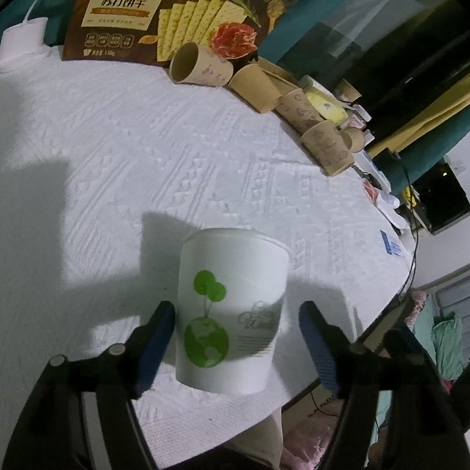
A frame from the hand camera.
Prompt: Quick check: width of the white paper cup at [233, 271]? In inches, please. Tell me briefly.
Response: Around 2.1 inches, I'd say.

